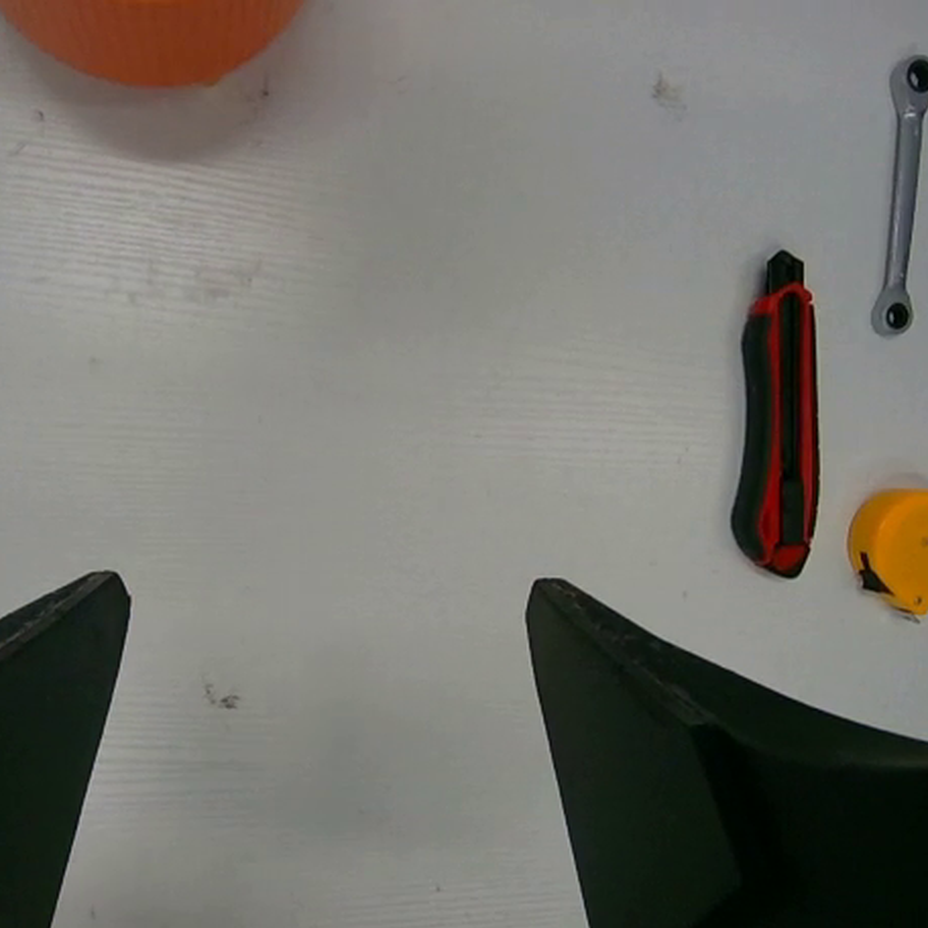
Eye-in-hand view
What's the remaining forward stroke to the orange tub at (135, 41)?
22.3 centimetres forward.
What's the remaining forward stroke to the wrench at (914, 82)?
34.0 centimetres forward.
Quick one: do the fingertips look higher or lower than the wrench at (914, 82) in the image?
The fingertips are lower in the image.
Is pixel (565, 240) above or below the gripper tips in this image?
In the image, pixel (565, 240) is above the gripper tips.
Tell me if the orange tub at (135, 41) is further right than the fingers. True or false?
false
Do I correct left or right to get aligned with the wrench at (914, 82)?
Right for the wrench at (914, 82).
